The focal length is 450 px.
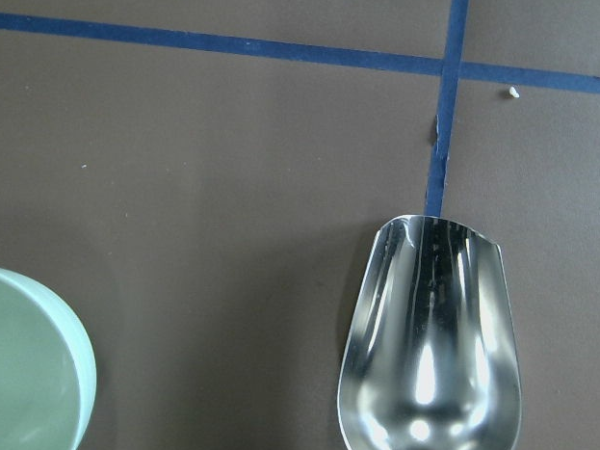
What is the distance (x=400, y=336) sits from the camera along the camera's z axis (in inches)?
9.83

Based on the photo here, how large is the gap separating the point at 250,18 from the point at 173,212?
0.127m

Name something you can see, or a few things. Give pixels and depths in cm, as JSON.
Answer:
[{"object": "bare scoop", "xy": [431, 347], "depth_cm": 24.8}]

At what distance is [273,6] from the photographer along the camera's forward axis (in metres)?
0.268

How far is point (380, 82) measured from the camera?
0.876 feet

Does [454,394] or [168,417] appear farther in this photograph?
[168,417]

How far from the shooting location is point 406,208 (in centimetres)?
26.9

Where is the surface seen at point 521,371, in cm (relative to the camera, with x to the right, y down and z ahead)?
(13.3, 8.8, 26.9)

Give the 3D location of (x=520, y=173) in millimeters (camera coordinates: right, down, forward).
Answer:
(132, -31, 266)

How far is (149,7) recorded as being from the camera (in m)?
0.270

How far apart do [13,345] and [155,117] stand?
16.6 cm

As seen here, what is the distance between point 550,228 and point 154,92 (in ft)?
0.830

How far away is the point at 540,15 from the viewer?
264 mm

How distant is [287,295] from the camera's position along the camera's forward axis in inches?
10.72

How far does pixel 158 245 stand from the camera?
0.274 metres

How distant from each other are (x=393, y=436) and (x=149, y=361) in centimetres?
15.1

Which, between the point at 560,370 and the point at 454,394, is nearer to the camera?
the point at 454,394
